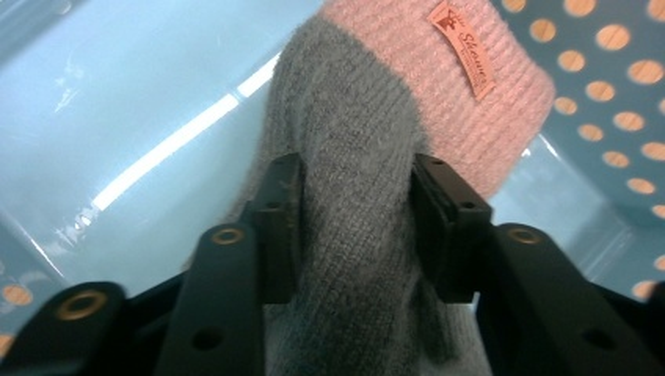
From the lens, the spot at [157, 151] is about 15 cm away.
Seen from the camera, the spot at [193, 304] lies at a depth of 5 cm.
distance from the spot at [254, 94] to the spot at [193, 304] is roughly 12 cm
